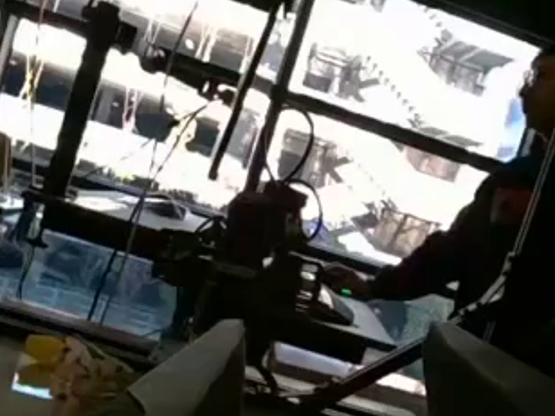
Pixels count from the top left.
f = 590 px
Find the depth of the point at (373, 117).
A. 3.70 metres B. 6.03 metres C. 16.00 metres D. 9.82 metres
A. 3.70 metres

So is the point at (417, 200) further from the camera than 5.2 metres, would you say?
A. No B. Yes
A. No

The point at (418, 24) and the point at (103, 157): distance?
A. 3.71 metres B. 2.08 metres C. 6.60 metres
B. 2.08 metres

